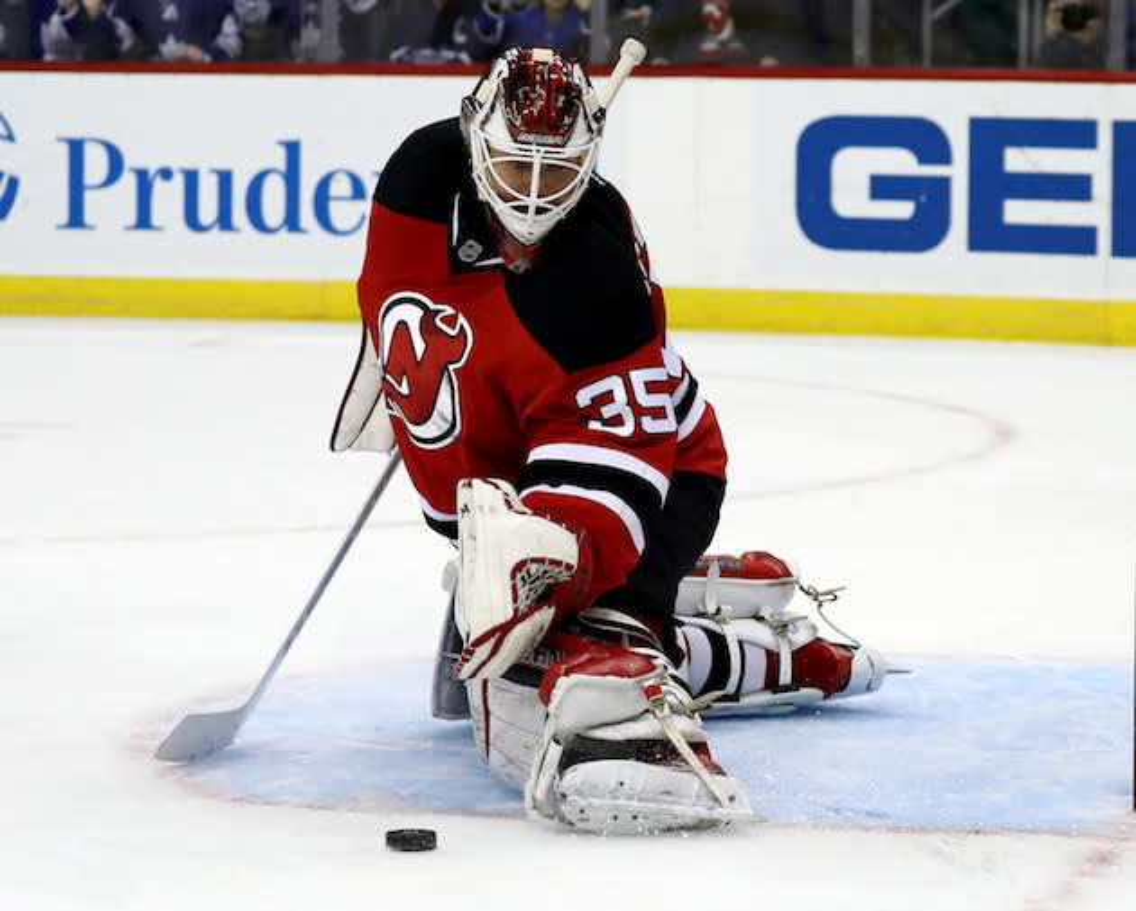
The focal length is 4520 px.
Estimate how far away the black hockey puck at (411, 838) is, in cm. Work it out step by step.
Opposite edges: (384, 840), (437, 840)
Real span: about 4.7 cm
Span in the image = 437 - 384 = 53 px
Depth = focal length * real span / span in the image = 4520 * 4.7 / 53 = 400.8 cm
